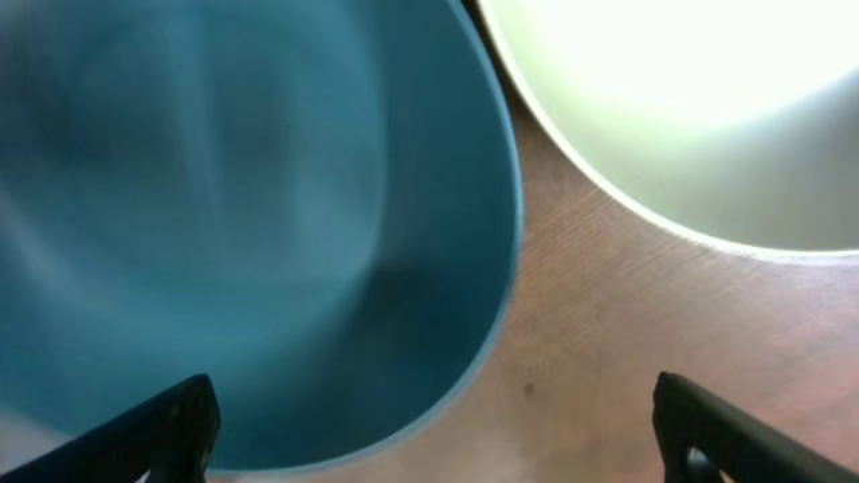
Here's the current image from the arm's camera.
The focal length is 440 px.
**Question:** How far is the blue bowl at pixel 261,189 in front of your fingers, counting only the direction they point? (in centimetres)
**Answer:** 8.3 centimetres

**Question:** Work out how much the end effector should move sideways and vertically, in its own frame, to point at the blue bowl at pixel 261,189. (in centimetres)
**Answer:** left 6.2 centimetres / up 2.1 centimetres

